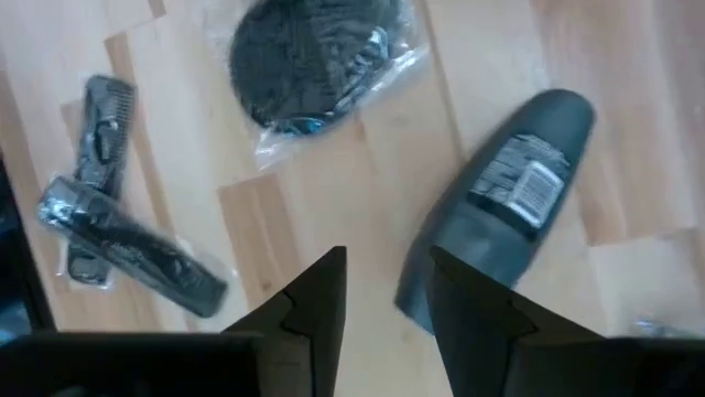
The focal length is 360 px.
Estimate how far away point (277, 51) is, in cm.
17.4
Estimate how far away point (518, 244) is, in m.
0.133
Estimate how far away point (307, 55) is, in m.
0.171
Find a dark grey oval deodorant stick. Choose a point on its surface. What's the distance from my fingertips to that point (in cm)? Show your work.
Where the fingertips would meet: pixel (387, 260), depth ≈ 10.9 cm
Dark grey oval deodorant stick: pixel (490, 220), depth ≈ 13.4 cm
Forward = object depth - fingertip depth = 13.4 - 10.9 = 2.5 cm
Right of the fingertips ≈ 4.2 cm
Down from the fingertips ≈ -1.1 cm
Straight-line distance = √(forward² + right² + down²) = √(2.5² + 4.2² + (-1.1)²) = 5.0 cm
